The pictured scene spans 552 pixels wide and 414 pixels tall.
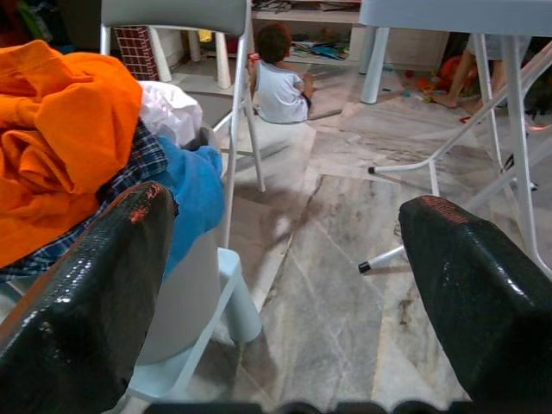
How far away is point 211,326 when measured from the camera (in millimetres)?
630

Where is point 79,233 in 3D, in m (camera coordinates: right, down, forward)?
(-0.163, 0.024, 0.289)

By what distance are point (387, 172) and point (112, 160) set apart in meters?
1.26

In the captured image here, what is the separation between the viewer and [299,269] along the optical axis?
3.543 feet

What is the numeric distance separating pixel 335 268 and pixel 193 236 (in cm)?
79.2

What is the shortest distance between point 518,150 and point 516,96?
0.12m

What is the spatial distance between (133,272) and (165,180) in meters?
0.28

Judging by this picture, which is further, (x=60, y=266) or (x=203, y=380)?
(x=203, y=380)

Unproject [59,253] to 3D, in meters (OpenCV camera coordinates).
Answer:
(-0.175, 0.040, 0.282)

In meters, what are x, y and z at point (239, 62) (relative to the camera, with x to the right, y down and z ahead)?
(-0.095, -0.366, 0.905)

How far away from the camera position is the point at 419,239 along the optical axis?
0.292ft

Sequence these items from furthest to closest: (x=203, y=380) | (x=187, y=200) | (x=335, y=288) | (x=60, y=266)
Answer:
1. (x=335, y=288)
2. (x=203, y=380)
3. (x=187, y=200)
4. (x=60, y=266)

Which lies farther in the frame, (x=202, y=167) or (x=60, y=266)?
(x=202, y=167)

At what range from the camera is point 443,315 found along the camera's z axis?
7.9cm

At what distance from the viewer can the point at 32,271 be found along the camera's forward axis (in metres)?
0.28

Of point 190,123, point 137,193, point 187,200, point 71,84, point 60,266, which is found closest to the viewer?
point 60,266

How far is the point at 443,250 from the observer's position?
7.7 cm

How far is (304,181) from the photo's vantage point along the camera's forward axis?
1405 millimetres

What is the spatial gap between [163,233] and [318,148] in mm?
1527

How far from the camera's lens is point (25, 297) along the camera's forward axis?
57 millimetres

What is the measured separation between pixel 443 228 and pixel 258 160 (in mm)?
1161

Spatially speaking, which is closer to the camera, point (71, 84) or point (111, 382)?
point (111, 382)

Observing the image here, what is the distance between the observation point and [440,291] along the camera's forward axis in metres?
0.08
